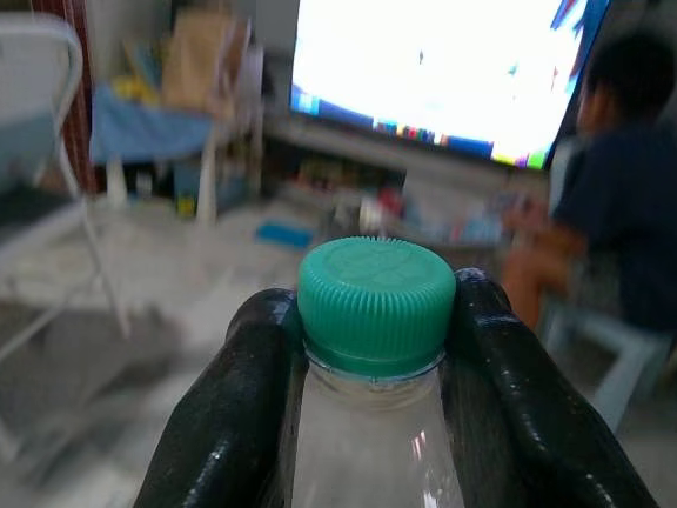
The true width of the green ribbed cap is 2.7 cm.
